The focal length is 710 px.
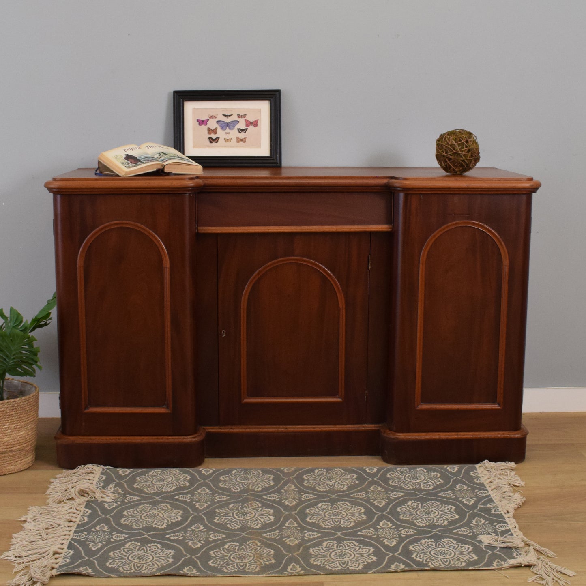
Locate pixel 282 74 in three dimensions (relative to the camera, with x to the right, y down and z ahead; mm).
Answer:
(-38, -793, 2578)

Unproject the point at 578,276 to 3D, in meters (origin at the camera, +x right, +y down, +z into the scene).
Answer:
(1.11, -0.06, 2.77)

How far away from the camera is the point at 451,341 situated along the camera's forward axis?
7.54 ft

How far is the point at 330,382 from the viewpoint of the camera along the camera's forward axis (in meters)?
2.38

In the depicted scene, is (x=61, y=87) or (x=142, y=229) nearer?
(x=142, y=229)

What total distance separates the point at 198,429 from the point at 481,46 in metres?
1.69

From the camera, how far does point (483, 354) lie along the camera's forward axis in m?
2.31

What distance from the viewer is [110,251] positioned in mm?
2197

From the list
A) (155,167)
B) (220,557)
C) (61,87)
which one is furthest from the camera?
(61,87)

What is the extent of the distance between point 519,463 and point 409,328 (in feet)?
1.95

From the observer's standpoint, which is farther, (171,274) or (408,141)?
(408,141)

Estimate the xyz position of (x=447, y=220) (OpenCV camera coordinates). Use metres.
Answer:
(0.48, -0.23, 2.22)

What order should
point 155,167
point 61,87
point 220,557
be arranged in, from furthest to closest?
point 61,87, point 155,167, point 220,557

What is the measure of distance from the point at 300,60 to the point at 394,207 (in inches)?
28.4

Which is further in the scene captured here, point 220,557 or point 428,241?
point 428,241

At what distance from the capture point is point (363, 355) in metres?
2.38

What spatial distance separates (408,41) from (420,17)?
92 millimetres

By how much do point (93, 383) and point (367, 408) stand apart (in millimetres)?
903

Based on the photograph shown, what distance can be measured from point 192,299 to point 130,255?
0.23 metres

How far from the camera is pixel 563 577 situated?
1731 millimetres

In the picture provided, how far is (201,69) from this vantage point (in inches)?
101

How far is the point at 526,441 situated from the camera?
8.07 feet

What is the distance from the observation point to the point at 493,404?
92.0 inches
